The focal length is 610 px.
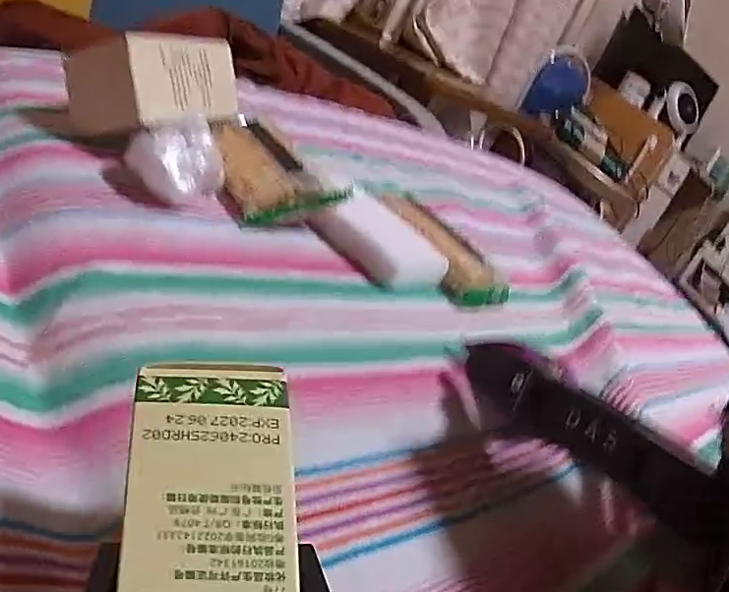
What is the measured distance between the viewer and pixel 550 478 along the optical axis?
0.252 meters

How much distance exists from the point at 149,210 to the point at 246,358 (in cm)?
10.1

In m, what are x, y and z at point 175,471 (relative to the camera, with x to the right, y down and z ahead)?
(-0.032, 0.031, 0.098)

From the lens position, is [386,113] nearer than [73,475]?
No

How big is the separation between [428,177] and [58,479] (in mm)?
471

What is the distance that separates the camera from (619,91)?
7.390ft

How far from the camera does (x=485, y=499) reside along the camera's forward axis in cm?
21.8

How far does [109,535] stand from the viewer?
0.449 feet

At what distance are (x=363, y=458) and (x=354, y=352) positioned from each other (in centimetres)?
6.1

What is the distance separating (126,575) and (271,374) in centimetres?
4.9

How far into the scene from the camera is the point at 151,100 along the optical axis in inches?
11.38

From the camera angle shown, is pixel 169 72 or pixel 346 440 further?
pixel 169 72

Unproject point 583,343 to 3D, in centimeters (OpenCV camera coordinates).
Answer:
(15.3, 2.7, 40.0)

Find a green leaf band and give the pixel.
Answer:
(212, 391)

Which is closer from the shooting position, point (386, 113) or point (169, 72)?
point (169, 72)

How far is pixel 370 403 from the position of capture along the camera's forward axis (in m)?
0.229

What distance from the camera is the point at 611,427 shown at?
18.0 cm

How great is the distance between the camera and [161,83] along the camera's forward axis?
0.971ft
